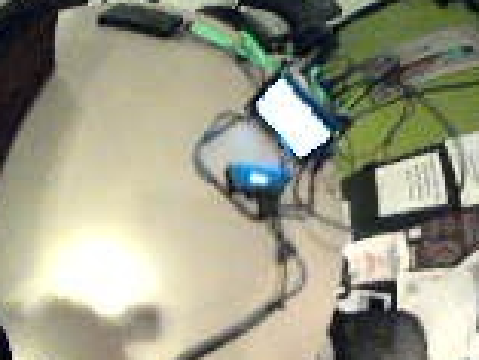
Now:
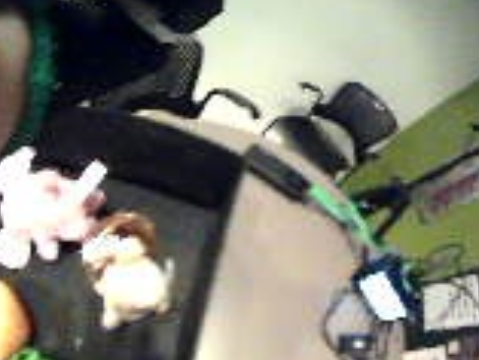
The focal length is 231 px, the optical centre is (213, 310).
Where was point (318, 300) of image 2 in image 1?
[197, 123]
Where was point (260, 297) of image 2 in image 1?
[103, 120]
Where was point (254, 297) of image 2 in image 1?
[93, 121]
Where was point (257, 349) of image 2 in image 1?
[95, 178]
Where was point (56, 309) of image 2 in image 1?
out of view
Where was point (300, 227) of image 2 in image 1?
[174, 56]
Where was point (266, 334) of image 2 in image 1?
[109, 159]
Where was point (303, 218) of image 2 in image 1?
[180, 49]
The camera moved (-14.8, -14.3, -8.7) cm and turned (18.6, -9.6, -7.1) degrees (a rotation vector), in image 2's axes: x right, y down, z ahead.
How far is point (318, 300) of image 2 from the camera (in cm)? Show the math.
Same point in image 1: (197, 123)
Lens distortion: too large to triangulate
Depth by eye ≈ 42.0 cm
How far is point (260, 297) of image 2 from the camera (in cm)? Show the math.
Same point in image 1: (103, 120)
Lens distortion: too large to triangulate
Depth by eye ≈ 38.2 cm
